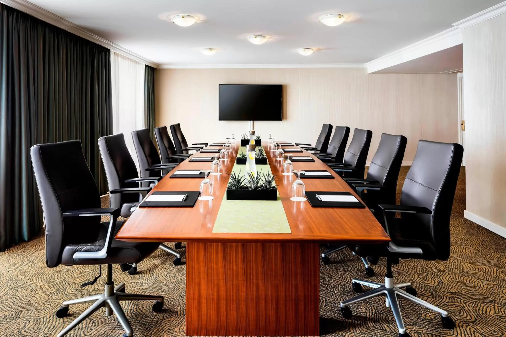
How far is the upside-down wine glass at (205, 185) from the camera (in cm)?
206.1
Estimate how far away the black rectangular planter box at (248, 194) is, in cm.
195.4
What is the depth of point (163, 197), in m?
2.002
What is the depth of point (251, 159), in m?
3.297
